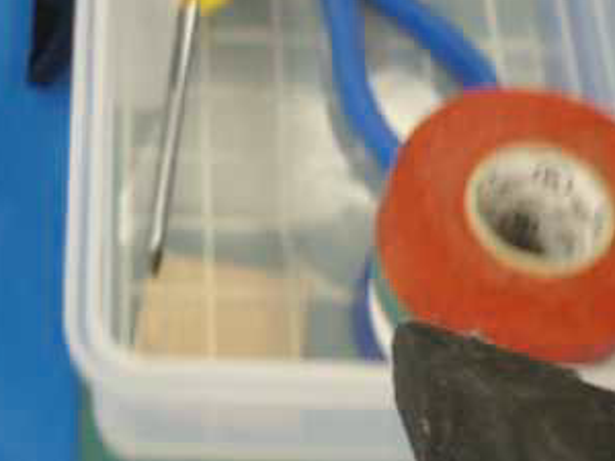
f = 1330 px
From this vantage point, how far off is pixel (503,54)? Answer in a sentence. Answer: I'd say 455 millimetres.
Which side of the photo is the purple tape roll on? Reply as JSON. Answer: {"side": "right", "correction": "the tape roll is red, not purple"}
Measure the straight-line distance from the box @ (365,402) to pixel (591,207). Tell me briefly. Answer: 77 millimetres or so.
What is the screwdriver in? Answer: The screwdriver is in a clear plastic container.
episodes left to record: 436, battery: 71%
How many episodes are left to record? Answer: There are 436 episodes left to record.
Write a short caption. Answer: A clear plastic bin holds a screwdriver, a blue-handled tool and rolls of tape.
